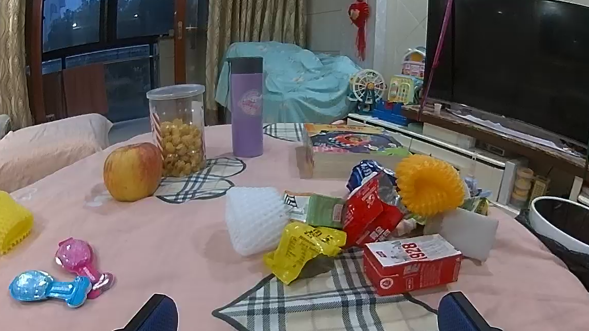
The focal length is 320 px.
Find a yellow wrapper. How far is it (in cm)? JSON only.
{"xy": [302, 248], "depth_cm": 26.9}
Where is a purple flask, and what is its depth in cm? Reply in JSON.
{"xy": [247, 106], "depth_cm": 55.1}
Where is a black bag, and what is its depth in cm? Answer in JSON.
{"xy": [576, 223], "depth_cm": 40.3}
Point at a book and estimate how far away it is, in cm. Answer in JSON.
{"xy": [346, 147], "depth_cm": 52.6}
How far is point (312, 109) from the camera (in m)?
1.949
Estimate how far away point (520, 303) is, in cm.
24.7
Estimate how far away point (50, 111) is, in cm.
258.3
